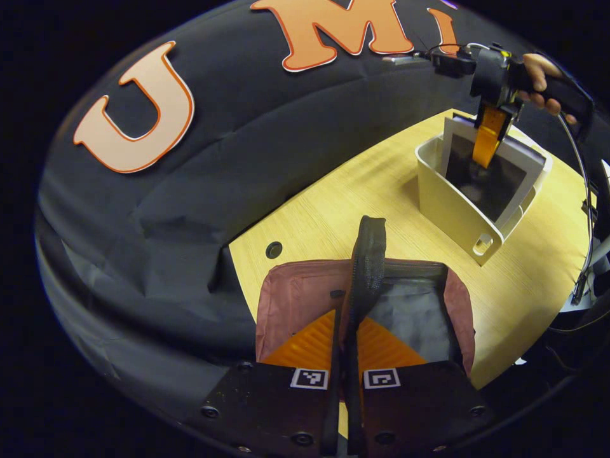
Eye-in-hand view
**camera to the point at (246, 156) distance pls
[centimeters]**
42.0

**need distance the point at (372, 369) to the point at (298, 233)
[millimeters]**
496

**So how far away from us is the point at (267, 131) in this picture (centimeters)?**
38.9

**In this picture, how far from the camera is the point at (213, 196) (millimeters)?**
469

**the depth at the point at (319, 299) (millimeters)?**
343

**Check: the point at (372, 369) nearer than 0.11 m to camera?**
yep

